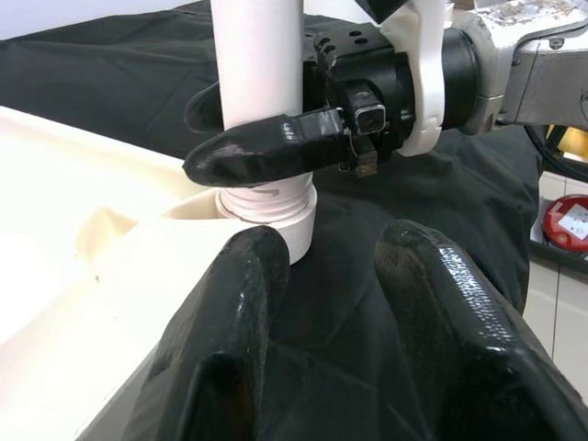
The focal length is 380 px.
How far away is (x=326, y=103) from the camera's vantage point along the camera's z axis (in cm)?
16.5

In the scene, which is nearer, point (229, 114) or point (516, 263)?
point (229, 114)

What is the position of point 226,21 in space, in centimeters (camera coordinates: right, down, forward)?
(-2.7, -7.6, 14.2)

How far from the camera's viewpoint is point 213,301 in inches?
2.48

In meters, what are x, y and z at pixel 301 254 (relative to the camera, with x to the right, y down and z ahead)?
(0.003, 0.019, 0.213)

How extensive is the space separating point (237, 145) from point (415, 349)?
0.10m

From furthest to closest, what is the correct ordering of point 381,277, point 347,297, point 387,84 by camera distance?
point 347,297 → point 387,84 → point 381,277

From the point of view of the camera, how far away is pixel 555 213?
1.05 m

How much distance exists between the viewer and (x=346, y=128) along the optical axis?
14.8 centimetres

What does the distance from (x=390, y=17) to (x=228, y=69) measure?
0.07 metres

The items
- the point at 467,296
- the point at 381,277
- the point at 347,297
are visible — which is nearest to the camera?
the point at 467,296

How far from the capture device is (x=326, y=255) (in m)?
0.23

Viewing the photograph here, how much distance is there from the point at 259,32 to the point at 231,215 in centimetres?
9.0

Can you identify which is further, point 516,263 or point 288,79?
point 516,263

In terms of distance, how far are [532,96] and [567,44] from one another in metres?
0.02

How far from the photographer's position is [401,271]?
0.08m

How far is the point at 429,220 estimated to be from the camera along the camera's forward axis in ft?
0.86

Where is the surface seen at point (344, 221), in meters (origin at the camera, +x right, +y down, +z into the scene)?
(0.031, 0.001, 0.248)

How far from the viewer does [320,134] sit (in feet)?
0.48

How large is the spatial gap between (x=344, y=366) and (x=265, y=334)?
0.424 ft

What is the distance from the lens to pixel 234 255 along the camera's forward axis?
0.08 metres

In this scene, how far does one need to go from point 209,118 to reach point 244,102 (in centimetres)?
4.1
